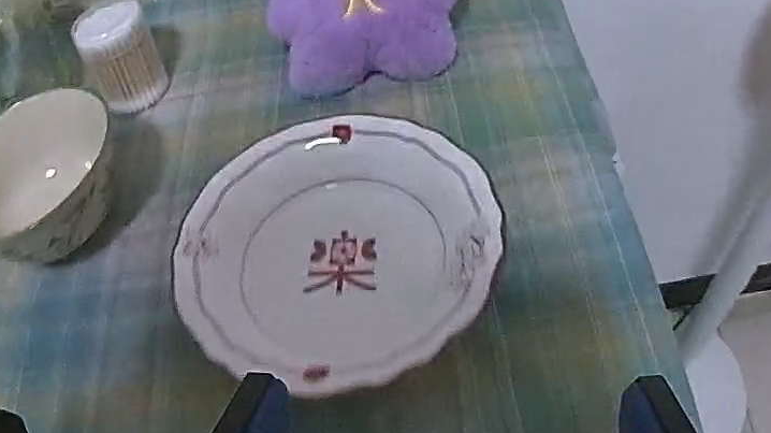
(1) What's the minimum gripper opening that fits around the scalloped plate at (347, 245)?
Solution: 176 mm.
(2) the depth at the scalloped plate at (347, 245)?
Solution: 370 mm.
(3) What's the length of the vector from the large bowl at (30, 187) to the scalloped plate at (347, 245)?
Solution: 229 mm.
